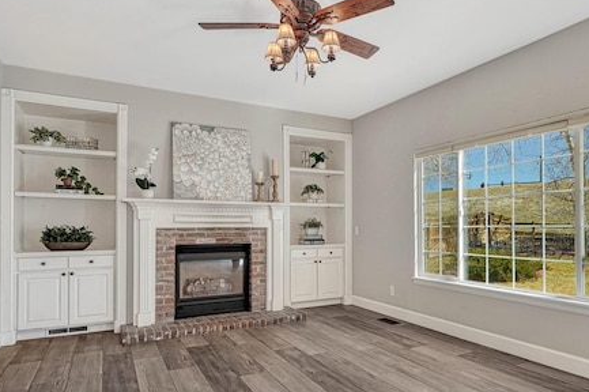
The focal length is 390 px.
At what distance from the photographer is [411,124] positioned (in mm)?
4846

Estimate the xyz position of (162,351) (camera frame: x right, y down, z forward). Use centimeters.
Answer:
(-125, 151, 382)

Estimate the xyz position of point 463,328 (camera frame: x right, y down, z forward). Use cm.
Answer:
(178, 140, 387)

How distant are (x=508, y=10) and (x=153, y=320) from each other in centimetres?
457

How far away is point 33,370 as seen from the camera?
3.39 m

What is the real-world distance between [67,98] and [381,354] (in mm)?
4251

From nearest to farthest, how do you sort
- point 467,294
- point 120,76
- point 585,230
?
point 585,230
point 467,294
point 120,76

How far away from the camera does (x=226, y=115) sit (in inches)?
210

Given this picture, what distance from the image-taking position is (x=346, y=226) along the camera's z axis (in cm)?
588

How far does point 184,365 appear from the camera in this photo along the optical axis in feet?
11.2

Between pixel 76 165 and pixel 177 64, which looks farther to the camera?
pixel 76 165

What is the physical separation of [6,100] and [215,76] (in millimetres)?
2073

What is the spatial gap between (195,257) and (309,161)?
2196mm

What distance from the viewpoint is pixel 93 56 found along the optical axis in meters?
4.13

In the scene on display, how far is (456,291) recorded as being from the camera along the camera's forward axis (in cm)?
402

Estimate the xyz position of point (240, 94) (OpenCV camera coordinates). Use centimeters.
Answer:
(-65, -124, 510)

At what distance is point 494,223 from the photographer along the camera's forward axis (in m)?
3.78

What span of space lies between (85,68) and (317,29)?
2855 mm

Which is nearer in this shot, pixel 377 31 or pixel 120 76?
pixel 377 31

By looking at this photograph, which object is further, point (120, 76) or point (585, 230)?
point (120, 76)

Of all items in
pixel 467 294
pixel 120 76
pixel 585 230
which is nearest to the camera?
pixel 585 230

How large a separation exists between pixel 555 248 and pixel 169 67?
4.11 meters

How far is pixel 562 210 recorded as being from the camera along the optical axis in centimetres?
314
